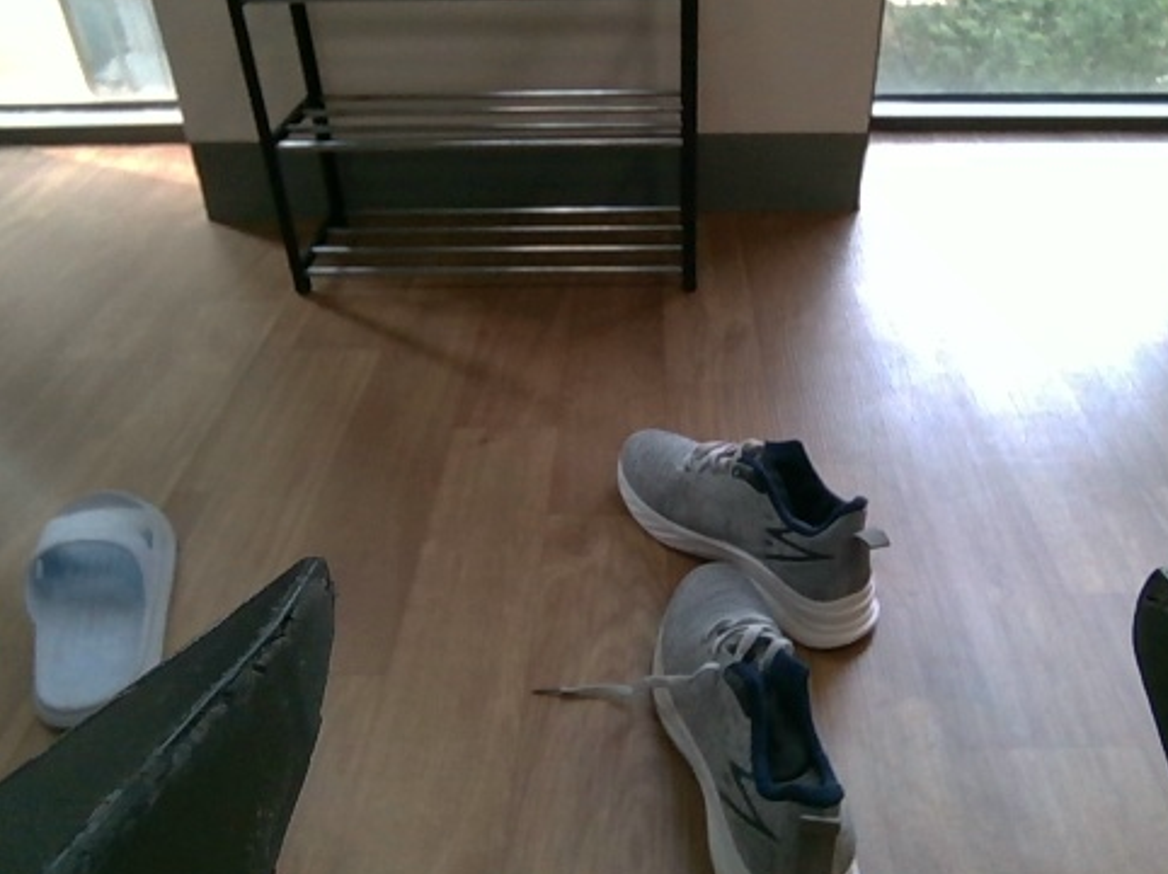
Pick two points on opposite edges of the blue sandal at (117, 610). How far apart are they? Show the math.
Physical size ≈ 10.5 cm
Endpoints: (25, 610), (168, 610)
Size in pixels = 168 − 25 = 143 px
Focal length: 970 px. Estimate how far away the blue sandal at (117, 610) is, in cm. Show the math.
Depth = focal length × physical size / size in pixels = 970 × 10.5 / 143 = 71.2 cm
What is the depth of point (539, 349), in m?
1.102
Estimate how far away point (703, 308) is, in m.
1.191
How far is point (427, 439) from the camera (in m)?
0.955
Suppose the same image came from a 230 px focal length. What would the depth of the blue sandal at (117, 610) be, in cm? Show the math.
Depth = focal length × physical size / size in pixels = 230 × 10.5 / 143 = 16.9 cm
